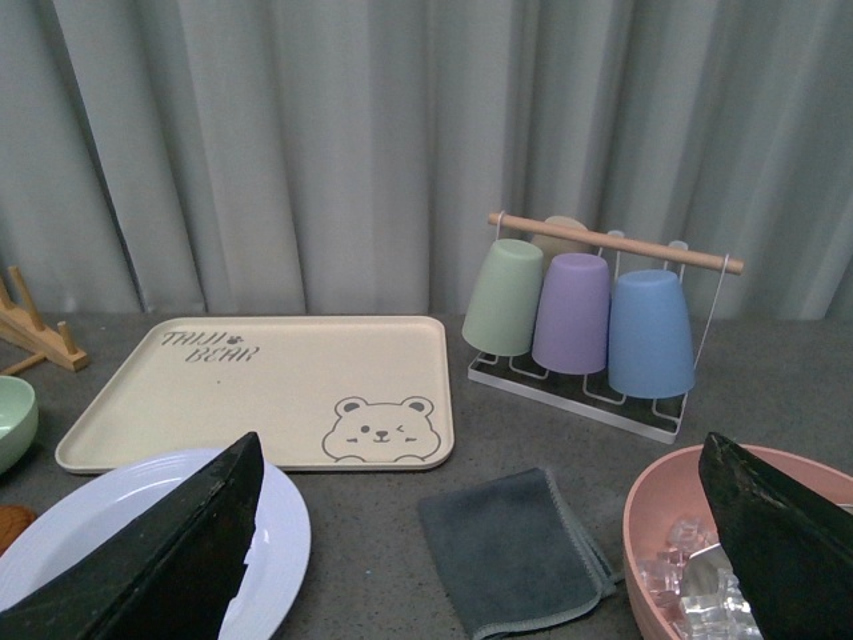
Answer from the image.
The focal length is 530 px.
From the end effector fingertips to the plate at pixel (84, 519) it is 43.5cm.
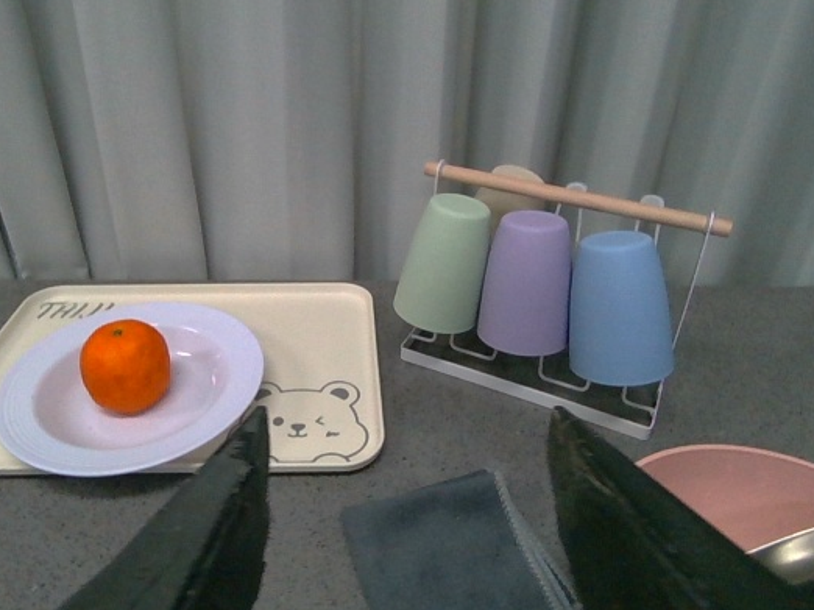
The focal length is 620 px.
From the end effector fingertips to the grey cloth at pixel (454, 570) it is 34.9cm.
